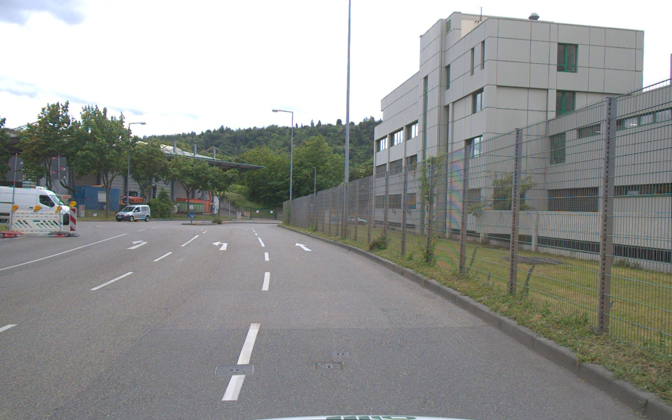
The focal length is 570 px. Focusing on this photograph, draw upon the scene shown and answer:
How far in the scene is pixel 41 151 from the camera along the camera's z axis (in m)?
63.5

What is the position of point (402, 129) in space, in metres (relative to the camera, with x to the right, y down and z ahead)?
(7.27, -8.77, 67.57)

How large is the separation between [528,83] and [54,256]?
36902mm

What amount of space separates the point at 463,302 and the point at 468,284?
1037mm

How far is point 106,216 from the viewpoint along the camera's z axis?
2945 inches

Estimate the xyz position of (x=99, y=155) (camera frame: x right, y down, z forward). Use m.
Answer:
(-26.54, -5.35, 62.10)

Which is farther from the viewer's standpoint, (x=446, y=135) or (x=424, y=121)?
(x=424, y=121)

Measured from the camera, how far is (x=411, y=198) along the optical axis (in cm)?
1555

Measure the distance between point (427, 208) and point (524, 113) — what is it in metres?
33.3

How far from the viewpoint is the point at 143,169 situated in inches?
3011

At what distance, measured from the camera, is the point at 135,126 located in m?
69.3

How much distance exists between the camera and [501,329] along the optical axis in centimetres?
730

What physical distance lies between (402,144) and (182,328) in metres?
61.3

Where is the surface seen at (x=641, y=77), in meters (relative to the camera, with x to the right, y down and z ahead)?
(24.14, -9.90, 45.57)

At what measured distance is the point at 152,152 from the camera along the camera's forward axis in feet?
239

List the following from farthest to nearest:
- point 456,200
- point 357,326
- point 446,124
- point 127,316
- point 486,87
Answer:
point 446,124 → point 486,87 → point 456,200 → point 127,316 → point 357,326

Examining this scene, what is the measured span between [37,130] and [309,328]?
64.8 m

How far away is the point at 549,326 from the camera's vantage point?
6514mm

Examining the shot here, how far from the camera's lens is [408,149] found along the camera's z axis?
6475 cm

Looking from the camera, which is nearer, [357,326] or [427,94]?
[357,326]

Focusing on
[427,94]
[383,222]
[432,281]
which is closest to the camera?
[432,281]

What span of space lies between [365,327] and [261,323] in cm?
143

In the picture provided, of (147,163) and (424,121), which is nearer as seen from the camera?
(424,121)
